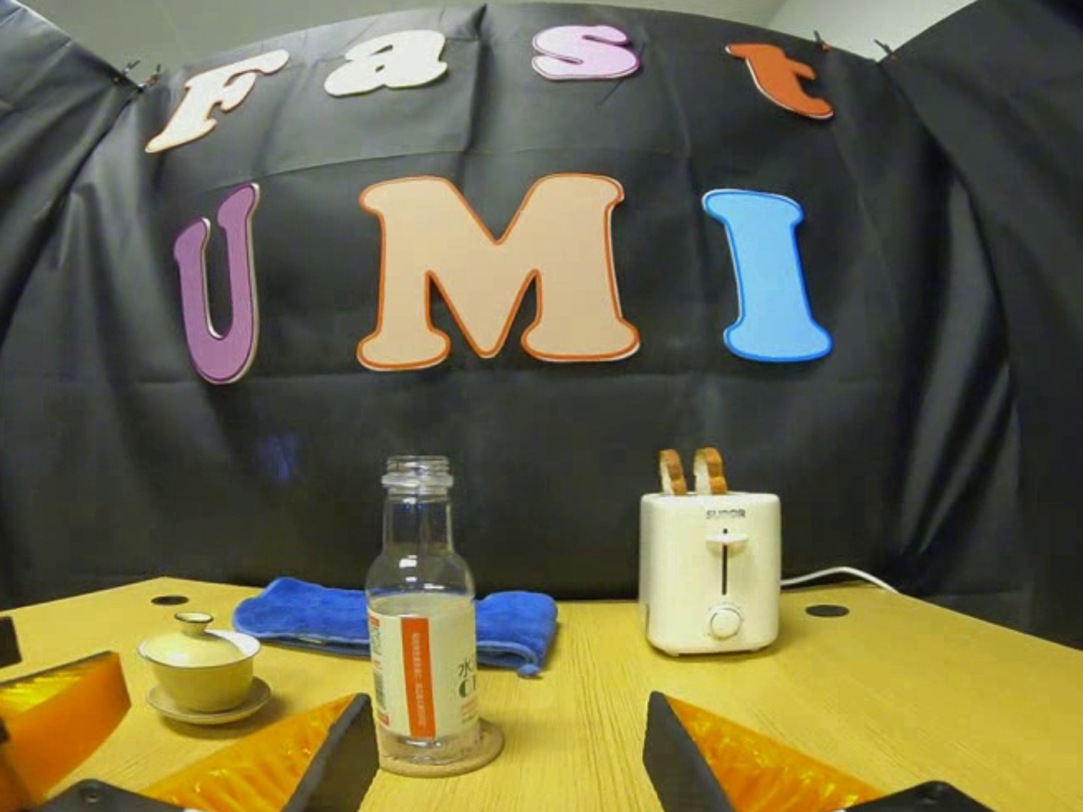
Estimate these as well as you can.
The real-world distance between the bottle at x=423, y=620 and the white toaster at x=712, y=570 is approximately 12.2 inches.
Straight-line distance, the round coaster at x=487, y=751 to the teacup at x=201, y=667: 8.0 inches.
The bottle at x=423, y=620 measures 2.4 inches across.
